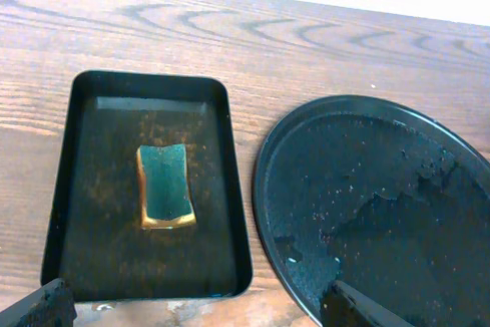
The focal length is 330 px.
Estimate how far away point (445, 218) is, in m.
0.410
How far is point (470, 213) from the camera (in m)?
0.419
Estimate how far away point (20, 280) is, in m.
0.301
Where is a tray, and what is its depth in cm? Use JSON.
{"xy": [119, 261], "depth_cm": 32.0}
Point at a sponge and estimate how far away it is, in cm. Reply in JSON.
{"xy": [166, 204], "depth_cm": 33.1}
